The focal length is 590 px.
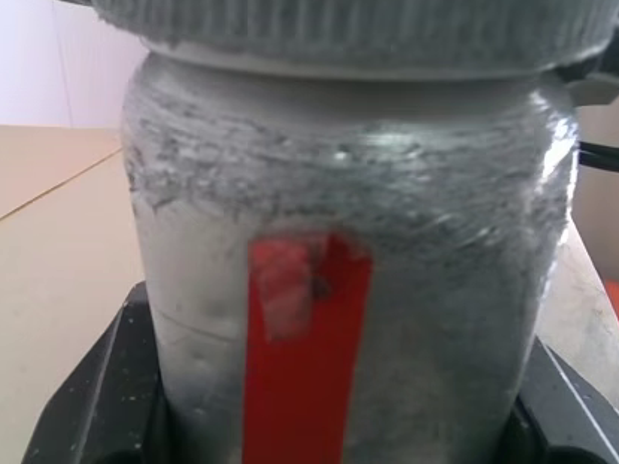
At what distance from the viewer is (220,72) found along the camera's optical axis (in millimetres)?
55

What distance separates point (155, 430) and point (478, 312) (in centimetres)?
3.5

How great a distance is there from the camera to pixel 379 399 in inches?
2.24

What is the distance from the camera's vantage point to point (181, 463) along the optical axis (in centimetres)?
6.5

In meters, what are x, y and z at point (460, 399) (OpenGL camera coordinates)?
(0.015, -0.017, -0.059)

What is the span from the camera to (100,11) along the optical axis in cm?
5.7

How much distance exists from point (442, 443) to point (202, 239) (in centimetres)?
3.2

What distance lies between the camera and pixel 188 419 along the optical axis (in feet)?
0.20

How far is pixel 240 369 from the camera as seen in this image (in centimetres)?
5.6

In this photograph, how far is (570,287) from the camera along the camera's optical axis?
33.0 centimetres

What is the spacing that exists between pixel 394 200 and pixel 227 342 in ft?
0.07

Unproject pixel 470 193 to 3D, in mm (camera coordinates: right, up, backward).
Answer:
(14, 3, -55)

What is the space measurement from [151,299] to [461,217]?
0.03m

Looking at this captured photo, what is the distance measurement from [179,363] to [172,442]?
12 mm

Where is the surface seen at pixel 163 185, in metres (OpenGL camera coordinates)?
(-0.014, 0.004, -0.056)

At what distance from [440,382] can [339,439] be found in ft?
0.04

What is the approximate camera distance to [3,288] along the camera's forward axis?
325 millimetres

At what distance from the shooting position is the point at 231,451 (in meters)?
0.06
